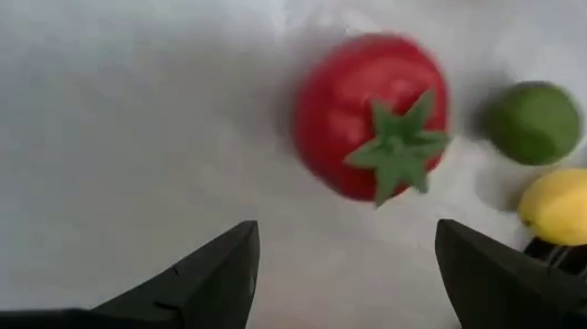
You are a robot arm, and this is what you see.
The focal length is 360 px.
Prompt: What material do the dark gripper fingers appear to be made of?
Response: Black plastic or rubber, apparently.

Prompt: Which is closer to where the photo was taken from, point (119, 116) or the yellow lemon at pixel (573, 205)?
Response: Point (119, 116)

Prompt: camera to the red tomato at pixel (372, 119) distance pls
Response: 14.4 cm

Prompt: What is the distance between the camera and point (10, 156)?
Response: 17.0 cm

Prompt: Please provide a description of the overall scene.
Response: A round red object resembling a tomato, with a green star-shaped top, rests on a pale grey surface. To its right are a dark green rounded object and a yellow one resembling a lemon, both near the edge of the view. Dark gripper fingers extend into the lower part of the image.

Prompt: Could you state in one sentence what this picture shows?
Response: The picture shows a red tomato-like item, a green rounded item and a yellow lemon-like item on a light grey surface, with black gripper fingers in the foreground.

